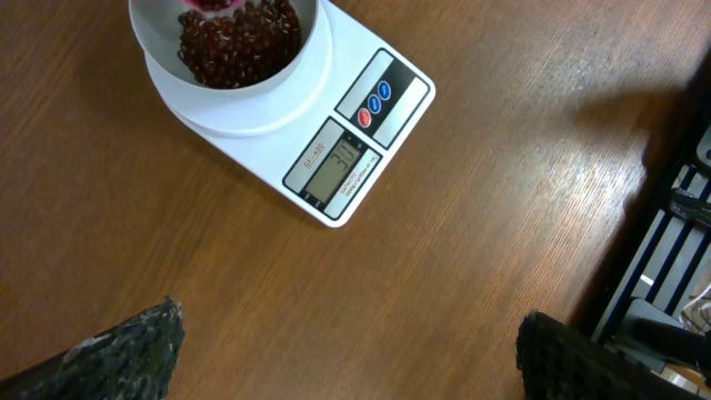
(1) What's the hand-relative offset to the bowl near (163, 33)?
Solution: 13.5 cm to the left, then 6.7 cm up, then 20.7 cm forward.
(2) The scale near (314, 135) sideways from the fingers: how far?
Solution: 3.3 cm to the left.
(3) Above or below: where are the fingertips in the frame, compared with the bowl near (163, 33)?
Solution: Below.
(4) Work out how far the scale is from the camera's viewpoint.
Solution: 29.3 cm.
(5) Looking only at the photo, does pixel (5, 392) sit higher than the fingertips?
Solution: No.
